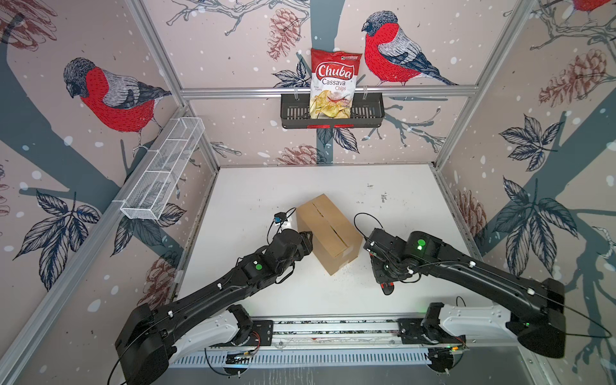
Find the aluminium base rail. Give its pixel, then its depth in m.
(292, 342), 0.732 m
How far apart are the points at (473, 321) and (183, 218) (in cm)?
105.4
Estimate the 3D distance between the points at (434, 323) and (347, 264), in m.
0.33
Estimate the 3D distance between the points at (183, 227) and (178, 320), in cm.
66.5
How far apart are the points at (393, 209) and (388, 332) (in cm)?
49.3
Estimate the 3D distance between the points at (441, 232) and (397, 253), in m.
0.56
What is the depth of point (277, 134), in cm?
113.9
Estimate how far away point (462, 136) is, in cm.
109.1
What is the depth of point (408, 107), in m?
1.04
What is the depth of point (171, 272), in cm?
90.9
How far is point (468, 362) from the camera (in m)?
0.69
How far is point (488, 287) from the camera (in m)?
0.43
